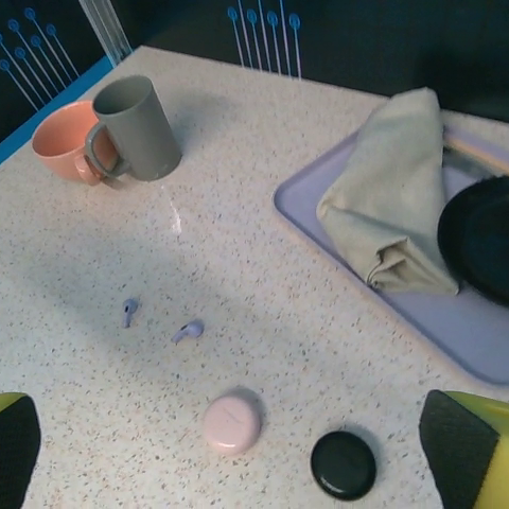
### If both sat the same distance from one lamp, which of the folded beige cloth seen at [397, 202] or the closed pink round case seen at [230, 422] would cast the smaller shadow?
The closed pink round case.

### To move the peach cup away from the middle of the image, do I slide it left or right?
Left.

